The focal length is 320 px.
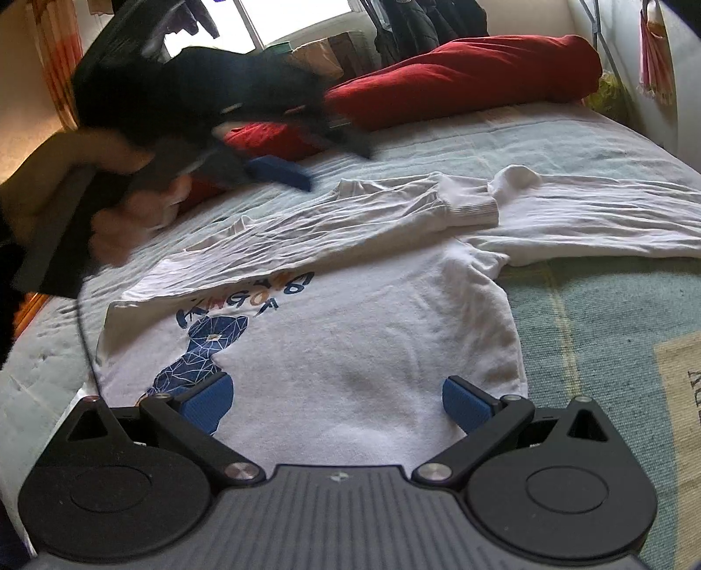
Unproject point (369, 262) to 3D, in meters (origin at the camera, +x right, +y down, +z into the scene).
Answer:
(0.023, -0.028, 0.239)

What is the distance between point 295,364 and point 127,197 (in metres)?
0.14

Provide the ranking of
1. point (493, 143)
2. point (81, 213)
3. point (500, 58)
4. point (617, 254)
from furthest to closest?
1. point (500, 58)
2. point (493, 143)
3. point (617, 254)
4. point (81, 213)

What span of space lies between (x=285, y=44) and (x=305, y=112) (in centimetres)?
176.8

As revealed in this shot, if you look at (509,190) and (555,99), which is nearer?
(509,190)

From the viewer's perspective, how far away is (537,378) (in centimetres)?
13.1

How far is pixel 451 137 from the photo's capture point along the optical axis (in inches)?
17.24

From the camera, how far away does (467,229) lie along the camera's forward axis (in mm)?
224

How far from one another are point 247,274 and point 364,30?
6.317ft

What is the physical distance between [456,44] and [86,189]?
762 millimetres

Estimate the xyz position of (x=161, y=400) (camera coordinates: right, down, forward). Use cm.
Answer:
(-5.3, 2.9, 8.3)

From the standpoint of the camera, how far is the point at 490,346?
0.15m

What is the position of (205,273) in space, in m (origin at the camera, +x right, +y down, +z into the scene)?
(-0.150, -0.032, 0.345)

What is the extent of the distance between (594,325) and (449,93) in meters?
0.56

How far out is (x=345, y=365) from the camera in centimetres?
17.8

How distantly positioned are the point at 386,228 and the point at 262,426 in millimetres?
164

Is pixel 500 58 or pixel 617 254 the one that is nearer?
pixel 617 254

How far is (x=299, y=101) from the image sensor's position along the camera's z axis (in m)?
0.14

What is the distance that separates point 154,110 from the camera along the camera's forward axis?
0.419ft

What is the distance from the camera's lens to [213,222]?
53.3 cm

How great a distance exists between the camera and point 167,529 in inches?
1.46

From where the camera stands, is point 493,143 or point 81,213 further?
point 493,143

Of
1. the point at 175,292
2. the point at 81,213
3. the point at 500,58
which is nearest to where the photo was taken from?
the point at 81,213
